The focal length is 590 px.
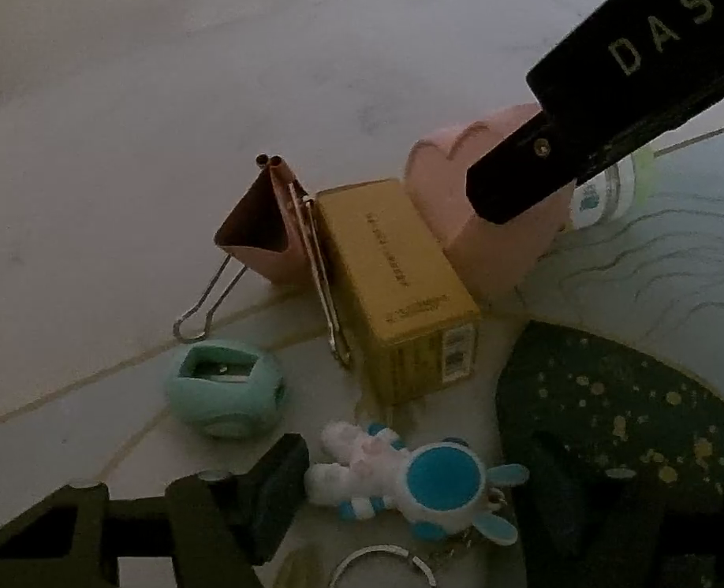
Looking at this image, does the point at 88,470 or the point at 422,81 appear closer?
the point at 88,470

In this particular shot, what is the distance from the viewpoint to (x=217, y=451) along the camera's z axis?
173 millimetres

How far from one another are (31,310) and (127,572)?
12.7 cm

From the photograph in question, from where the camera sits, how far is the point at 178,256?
0.772ft

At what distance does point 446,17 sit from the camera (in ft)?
1.281

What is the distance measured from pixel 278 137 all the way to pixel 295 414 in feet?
0.530

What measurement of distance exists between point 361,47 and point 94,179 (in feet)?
0.612

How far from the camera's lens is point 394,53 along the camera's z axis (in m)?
0.350

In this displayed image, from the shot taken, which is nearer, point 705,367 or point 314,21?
point 705,367

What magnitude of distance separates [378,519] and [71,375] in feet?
0.404

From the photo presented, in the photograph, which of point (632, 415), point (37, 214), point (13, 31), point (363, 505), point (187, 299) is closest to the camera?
point (363, 505)

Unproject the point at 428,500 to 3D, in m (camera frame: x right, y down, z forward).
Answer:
(0.016, 0.051, 0.140)

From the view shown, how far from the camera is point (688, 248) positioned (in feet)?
0.706

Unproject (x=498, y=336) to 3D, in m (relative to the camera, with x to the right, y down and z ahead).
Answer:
(0.045, 0.014, 0.194)

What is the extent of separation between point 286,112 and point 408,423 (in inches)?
7.80

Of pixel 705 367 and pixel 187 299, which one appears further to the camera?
pixel 187 299

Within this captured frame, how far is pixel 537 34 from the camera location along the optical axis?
0.365 meters

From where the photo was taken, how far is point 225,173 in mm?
273

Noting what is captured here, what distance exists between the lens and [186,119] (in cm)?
31.4

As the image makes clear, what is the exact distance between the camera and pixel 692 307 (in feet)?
0.638

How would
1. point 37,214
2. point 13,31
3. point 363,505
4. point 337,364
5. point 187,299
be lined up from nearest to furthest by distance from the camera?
point 363,505, point 337,364, point 187,299, point 37,214, point 13,31

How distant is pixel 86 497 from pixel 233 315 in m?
0.123

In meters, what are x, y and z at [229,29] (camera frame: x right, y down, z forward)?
(-0.102, -0.198, 0.407)
